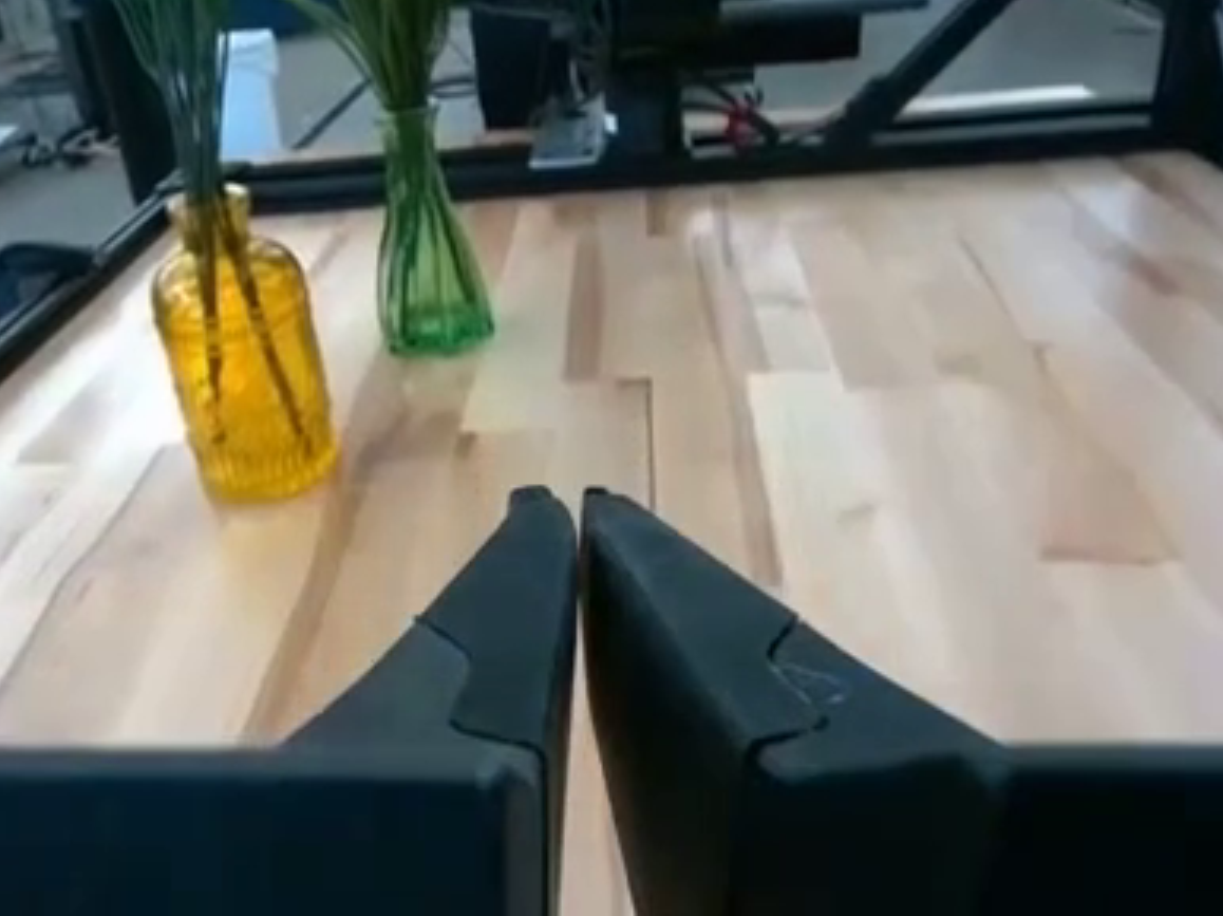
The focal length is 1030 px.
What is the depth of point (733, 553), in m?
0.375
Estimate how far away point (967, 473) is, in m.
0.399
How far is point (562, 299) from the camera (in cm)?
58.5
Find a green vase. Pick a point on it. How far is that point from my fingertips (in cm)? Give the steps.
Where the fingertips would meet: pixel (579, 534), depth ≈ 11.0 cm
Green vase: pixel (435, 318), depth ≈ 53.9 cm
Ahead = object depth − fingertip depth = 53.9 − 11.0 = 42.9 cm
Right of the fingertips ≈ -3.6 cm
Down from the fingertips ≈ -3.8 cm
Total distance = √(ahead² + right² + down²) = √(42.9² + (-3.6)² + (-3.8)²) = 43.2 cm
